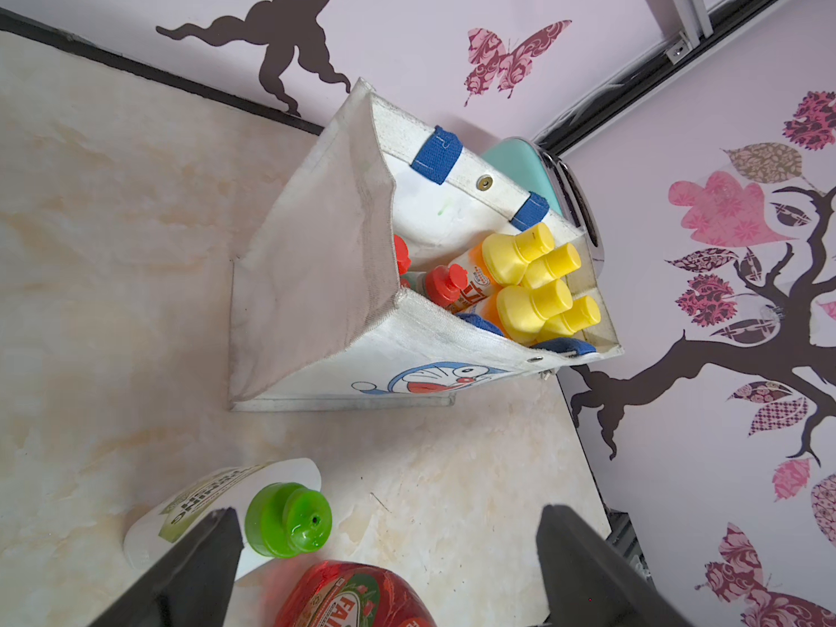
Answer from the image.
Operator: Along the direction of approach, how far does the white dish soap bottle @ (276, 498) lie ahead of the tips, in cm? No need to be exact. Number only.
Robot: 6
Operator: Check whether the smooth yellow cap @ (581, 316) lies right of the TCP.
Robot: Yes
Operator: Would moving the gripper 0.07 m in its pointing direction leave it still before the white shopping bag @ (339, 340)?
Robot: Yes
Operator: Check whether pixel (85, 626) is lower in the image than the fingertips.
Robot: Yes
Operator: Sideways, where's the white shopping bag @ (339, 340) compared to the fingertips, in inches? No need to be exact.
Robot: 1 left
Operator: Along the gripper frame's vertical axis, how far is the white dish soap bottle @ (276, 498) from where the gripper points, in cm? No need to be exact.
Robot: 6 down
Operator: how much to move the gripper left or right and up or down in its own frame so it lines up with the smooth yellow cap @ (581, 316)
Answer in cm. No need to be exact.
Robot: 19 right, 7 down
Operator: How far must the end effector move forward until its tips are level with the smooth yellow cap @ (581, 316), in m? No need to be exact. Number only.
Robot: 0.26
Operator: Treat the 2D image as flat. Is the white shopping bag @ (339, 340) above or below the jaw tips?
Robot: Above
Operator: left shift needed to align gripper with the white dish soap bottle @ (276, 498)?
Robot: Yes
